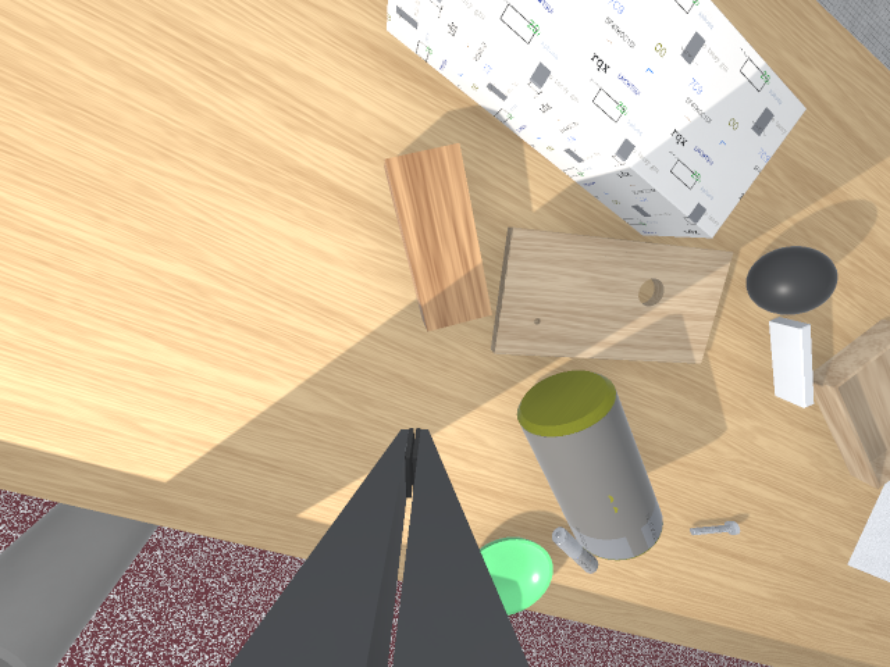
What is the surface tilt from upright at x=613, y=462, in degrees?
80
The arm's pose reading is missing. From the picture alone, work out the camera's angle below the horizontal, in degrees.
72
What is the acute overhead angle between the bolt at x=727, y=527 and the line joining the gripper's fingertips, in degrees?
3
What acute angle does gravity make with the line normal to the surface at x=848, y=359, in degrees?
90
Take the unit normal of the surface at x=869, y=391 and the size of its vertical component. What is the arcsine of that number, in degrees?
90
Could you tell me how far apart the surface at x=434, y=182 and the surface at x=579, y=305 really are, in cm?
12.9
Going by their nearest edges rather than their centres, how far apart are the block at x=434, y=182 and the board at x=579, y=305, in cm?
1.2
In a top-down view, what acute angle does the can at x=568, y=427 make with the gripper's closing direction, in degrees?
63
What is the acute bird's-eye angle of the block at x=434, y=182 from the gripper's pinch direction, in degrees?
77
